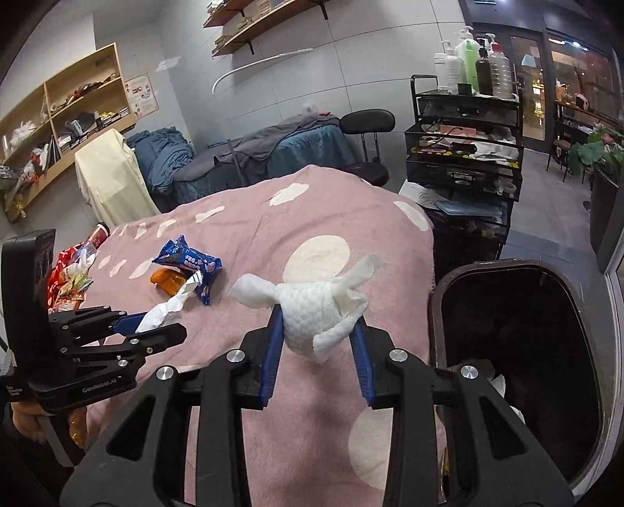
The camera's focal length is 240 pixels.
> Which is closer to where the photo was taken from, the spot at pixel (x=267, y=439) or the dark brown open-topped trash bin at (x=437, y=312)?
spot at pixel (x=267, y=439)
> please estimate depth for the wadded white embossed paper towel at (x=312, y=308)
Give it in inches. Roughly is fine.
4
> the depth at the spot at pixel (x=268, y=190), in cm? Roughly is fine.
42
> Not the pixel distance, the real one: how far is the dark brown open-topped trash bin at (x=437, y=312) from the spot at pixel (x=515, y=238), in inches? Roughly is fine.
58
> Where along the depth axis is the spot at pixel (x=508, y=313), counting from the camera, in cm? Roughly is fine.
27
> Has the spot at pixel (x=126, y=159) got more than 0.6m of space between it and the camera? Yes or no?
yes
